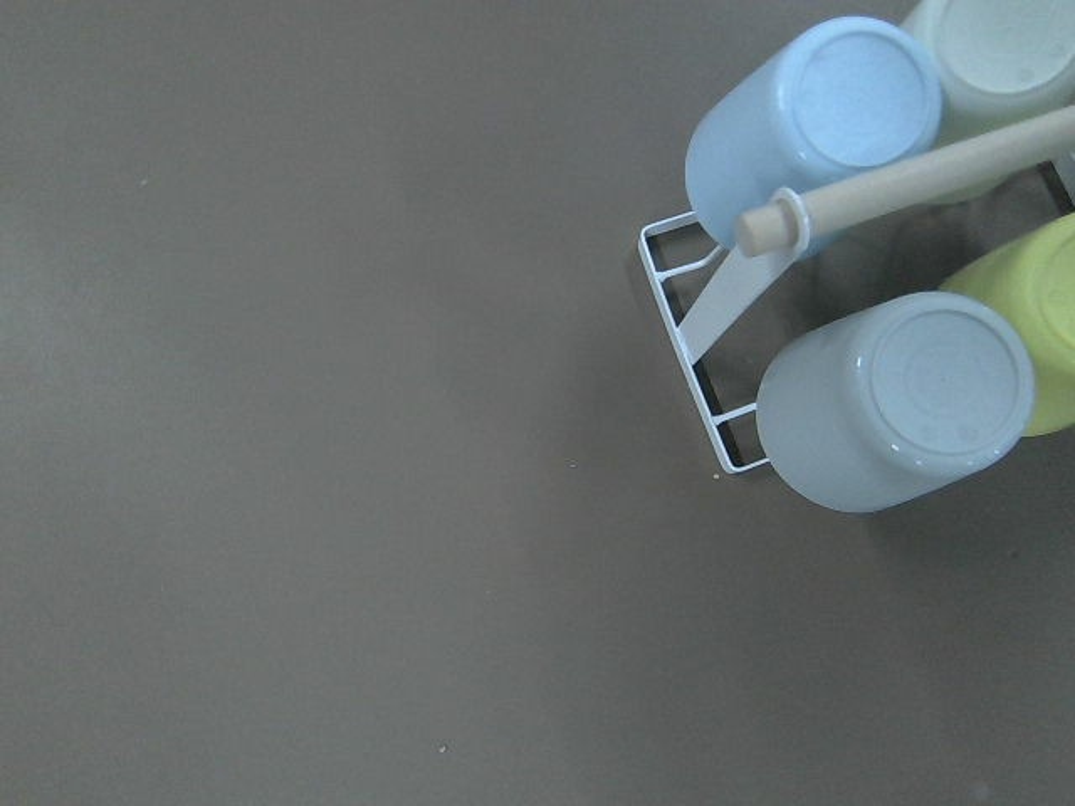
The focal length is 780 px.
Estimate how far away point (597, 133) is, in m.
0.417
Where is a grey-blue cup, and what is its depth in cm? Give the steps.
Position in the image: (891, 403)
Edges: (768, 457), (1024, 346)
Apparent size = sqrt((1024 - 768)^2 + (457 - 346)^2) = 279 px
Real size ≈ 9.2 cm
Depth = focal length * real size / apparent size = 780 * 9.2 / 279 = 25.7 cm
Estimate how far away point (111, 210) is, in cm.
41.1
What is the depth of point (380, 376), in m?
0.396
